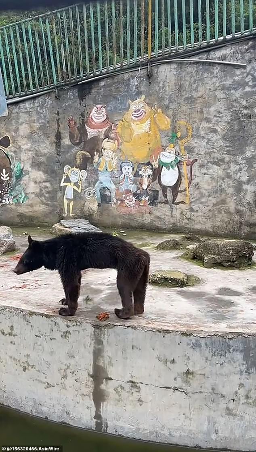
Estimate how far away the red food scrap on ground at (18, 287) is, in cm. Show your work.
Edge pixels: (9, 288), (26, 284)
Physical size ≈ 24.1 cm
Size in the image = √((26 - 9)² + (288 - 284)²) = 17 px
Focal length ≈ 430 px
Distance from the camera = focal length × physical size / size in the image = 430 × 24.1 / 17 = 609.6 cm
